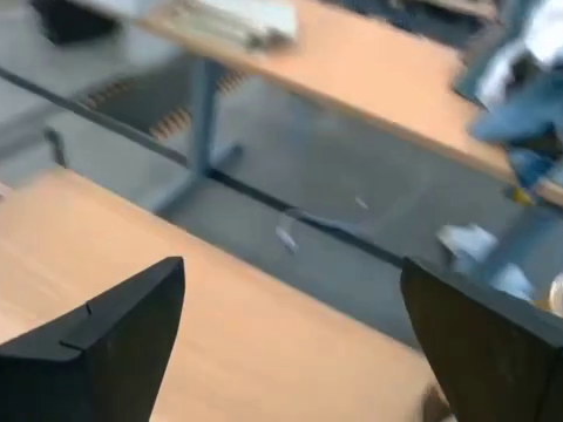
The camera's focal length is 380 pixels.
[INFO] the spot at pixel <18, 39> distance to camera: 2.30 m
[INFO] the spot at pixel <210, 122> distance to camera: 1.52 m
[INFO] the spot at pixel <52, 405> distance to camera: 0.05 m
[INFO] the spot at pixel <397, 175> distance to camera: 2.12 m
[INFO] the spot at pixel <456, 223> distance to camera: 1.92 m
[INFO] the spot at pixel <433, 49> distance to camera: 1.28 m
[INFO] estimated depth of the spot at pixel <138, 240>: 0.26 m
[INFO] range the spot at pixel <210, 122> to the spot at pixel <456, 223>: 1.29 m
